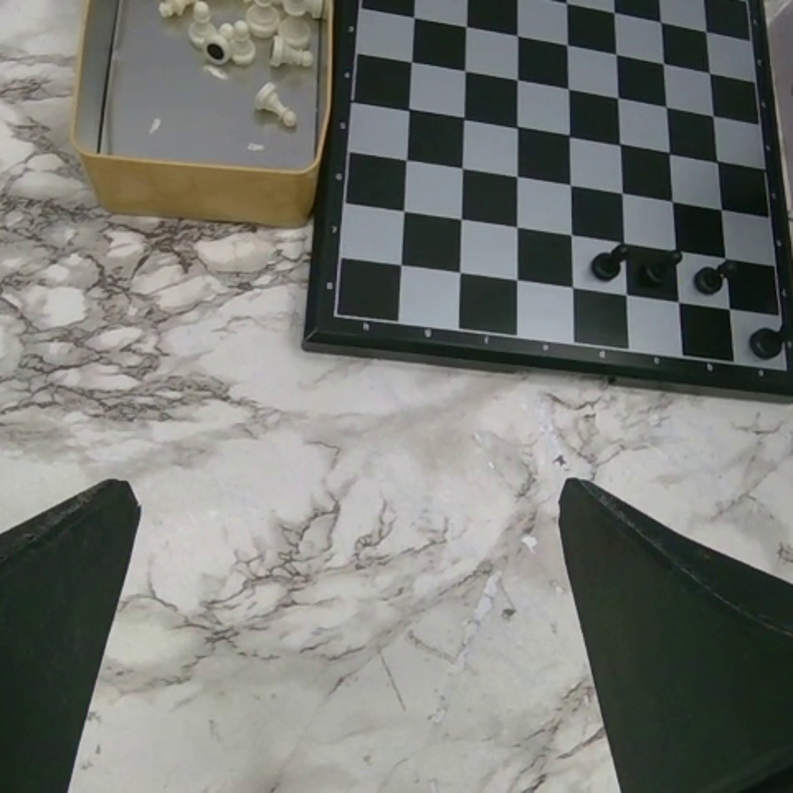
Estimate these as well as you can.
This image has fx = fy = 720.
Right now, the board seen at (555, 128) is 336 mm from the gripper tips.
